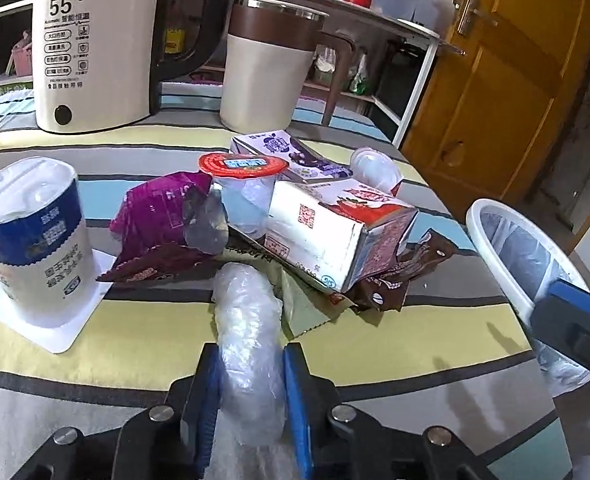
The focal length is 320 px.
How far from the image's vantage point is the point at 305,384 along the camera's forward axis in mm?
87

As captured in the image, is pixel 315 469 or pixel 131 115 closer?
pixel 315 469

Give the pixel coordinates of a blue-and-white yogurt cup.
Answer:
(35,238)

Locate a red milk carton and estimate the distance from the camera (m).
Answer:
[336,233], 0.132 m

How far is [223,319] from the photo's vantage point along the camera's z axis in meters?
0.117

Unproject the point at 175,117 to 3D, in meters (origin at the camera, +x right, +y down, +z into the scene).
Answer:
(-0.120, -0.130, 0.298)

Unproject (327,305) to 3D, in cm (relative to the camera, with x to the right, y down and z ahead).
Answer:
(1.6, 3.2, 15.5)

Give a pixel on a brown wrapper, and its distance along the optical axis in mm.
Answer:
[403, 275], 178 mm

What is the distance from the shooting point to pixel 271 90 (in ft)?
0.880

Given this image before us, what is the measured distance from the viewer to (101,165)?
0.205 meters

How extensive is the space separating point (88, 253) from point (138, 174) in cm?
10.4

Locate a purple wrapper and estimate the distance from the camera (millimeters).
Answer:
[160,217], 122 millimeters

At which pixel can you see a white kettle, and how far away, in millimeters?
(103,30), 190 millimeters

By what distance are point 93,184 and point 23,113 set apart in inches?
8.66

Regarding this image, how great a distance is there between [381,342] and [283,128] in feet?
0.774

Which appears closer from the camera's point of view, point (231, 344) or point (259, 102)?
point (231, 344)

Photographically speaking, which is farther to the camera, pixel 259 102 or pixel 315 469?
pixel 259 102

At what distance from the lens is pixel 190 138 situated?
0.266 m

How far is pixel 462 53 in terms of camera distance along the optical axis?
0.784 meters

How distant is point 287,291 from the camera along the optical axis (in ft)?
0.466

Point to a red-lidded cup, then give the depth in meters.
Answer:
(245,186), 0.150 meters

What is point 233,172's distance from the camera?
149 mm

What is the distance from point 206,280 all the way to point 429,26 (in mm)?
1526
